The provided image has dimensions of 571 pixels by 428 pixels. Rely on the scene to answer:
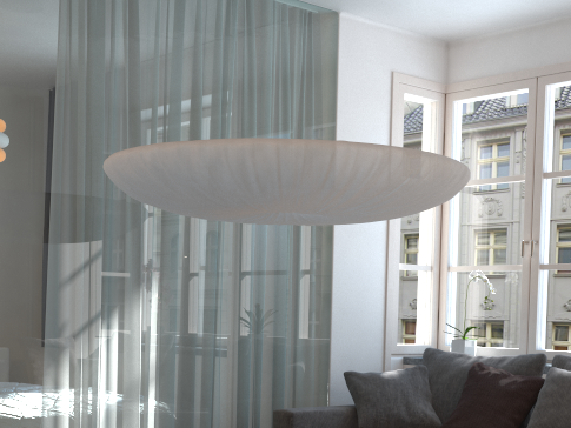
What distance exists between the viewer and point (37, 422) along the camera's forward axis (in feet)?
15.6

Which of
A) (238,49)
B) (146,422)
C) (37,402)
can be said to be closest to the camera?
(37,402)

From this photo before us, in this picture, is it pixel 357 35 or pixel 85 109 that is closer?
pixel 85 109

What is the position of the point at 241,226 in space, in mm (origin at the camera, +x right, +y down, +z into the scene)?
(-233, 69, 5624)

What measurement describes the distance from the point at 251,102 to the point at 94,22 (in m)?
0.99

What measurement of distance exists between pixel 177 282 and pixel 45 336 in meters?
0.79

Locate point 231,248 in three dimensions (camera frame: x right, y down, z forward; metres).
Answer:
(-0.29, 0.19, 5.57)

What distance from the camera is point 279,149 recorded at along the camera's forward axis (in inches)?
141

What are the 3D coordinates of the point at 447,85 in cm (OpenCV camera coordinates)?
(102, -80, 676)

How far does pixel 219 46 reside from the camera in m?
5.60

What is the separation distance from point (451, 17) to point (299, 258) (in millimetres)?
1659

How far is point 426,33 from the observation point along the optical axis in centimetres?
659

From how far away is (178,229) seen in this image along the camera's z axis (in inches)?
210

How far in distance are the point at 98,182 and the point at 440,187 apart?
184 centimetres

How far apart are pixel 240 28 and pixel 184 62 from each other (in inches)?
17.0

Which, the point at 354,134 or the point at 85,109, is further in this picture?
the point at 354,134

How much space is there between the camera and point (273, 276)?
18.9 feet

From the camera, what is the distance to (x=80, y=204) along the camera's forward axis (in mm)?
4985

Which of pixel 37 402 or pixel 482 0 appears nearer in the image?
pixel 37 402

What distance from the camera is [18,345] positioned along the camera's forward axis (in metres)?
4.71

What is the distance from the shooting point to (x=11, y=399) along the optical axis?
4670mm

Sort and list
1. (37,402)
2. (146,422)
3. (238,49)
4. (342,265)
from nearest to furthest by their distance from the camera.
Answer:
(37,402) < (146,422) < (238,49) < (342,265)

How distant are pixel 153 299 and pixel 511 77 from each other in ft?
8.63
